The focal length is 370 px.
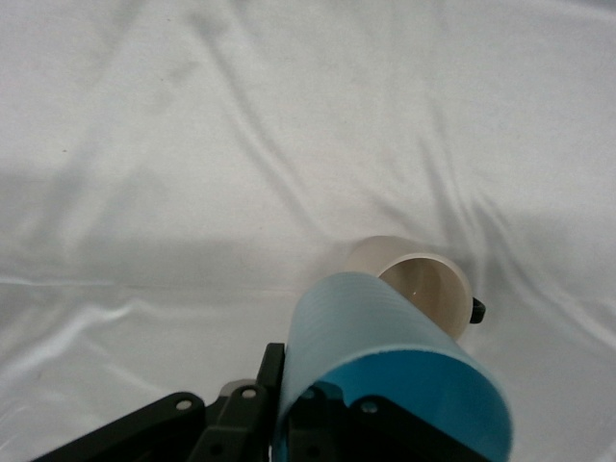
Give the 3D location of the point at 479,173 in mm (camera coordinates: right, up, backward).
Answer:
(166, 61, -366)

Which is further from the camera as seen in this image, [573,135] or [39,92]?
[573,135]

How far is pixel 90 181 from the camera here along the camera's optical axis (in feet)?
1.061

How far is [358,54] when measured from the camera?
331 mm

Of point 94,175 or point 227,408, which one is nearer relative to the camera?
point 227,408

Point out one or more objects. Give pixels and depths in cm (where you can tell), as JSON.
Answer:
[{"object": "blue cup", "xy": [385, 357]}, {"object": "mug", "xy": [414, 284], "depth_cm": 37.8}]

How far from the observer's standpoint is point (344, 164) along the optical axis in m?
0.348

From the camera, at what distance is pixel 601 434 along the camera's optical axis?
0.452 meters

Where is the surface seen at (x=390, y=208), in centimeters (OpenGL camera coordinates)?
(7.7, 2.6, -36.2)

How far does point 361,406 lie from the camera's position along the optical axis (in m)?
0.110

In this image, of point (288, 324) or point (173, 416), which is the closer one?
point (173, 416)

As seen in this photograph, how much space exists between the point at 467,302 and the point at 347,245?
0.118 m

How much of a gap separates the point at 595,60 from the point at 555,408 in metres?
0.381

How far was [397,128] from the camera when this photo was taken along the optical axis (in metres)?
0.348

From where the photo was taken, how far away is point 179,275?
34.9 cm

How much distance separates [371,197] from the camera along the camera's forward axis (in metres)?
0.357

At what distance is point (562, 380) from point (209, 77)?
0.498 metres

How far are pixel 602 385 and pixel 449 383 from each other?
40.9cm
